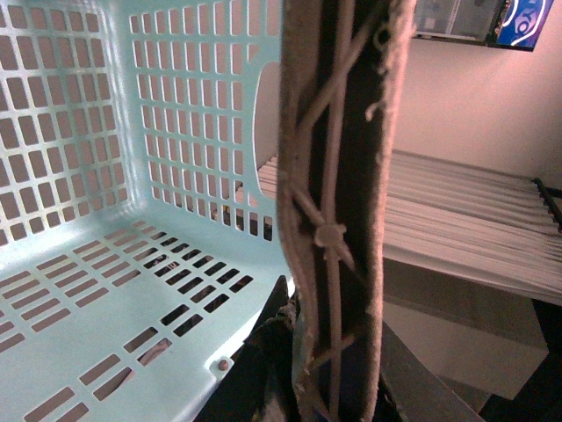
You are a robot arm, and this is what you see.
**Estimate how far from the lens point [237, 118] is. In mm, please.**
276

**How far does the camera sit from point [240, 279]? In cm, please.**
29.2

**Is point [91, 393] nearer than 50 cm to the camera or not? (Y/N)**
Y

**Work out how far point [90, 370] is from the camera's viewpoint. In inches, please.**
8.9

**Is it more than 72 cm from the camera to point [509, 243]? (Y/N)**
Y

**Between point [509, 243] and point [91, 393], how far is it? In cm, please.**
103.5

